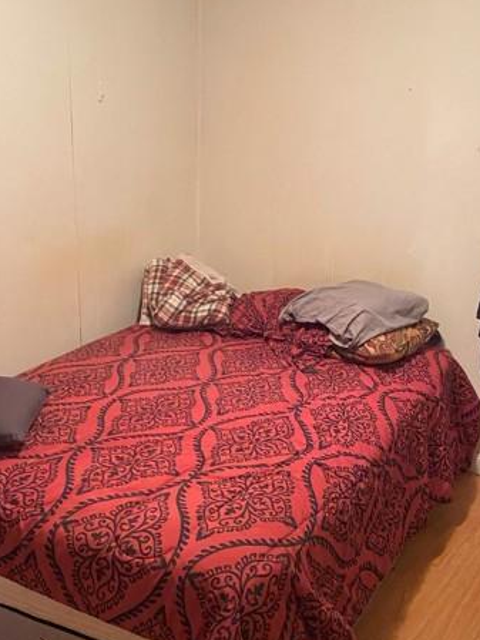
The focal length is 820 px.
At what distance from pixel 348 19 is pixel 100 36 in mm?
1017

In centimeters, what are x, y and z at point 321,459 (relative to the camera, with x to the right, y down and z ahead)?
(24, 41, 242)

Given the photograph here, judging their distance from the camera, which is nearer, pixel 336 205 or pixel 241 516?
pixel 241 516

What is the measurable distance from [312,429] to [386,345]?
65cm

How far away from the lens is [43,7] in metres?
3.05

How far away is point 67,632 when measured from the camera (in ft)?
7.23

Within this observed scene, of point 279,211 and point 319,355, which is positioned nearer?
point 319,355

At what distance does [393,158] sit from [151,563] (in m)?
2.11

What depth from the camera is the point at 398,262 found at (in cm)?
353

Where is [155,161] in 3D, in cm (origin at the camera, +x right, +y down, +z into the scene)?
(-37, -71, 370)

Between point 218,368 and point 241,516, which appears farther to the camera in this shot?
point 218,368

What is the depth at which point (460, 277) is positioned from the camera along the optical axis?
3387mm

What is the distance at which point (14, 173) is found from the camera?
305 cm

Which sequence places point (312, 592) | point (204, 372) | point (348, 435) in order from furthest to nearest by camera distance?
point (204, 372), point (348, 435), point (312, 592)

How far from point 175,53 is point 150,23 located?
21cm

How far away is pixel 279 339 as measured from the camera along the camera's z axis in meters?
3.36

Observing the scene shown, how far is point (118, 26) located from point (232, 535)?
7.39ft

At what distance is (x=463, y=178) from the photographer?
329 centimetres

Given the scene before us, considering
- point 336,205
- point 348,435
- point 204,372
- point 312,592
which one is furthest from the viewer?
point 336,205

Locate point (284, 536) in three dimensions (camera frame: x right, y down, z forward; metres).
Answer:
(0.11, 0.54, 2.06)

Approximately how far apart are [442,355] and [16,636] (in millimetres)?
1921

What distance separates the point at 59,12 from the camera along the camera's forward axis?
10.2ft

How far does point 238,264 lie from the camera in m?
3.95
